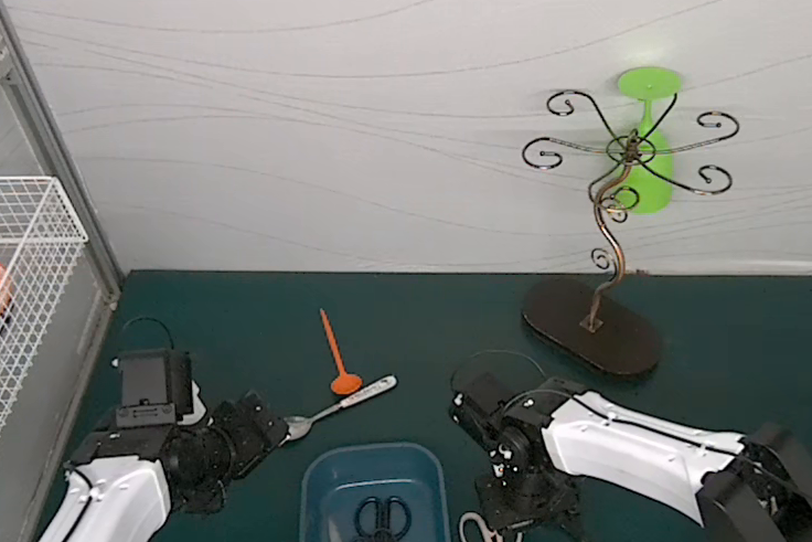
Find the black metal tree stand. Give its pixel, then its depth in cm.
(593, 326), 115.0 cm
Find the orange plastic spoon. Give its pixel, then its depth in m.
(348, 382), 1.100 m
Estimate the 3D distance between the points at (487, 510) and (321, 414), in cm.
30.1
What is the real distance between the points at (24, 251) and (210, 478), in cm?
25.9
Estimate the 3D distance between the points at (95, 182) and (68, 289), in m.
0.408
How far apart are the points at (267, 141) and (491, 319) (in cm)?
39.3
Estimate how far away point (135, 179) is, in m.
1.123
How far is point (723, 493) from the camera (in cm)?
56.1
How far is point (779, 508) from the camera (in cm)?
61.7
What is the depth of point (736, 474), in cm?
58.8
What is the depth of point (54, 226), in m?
0.768
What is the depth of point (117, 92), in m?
1.018
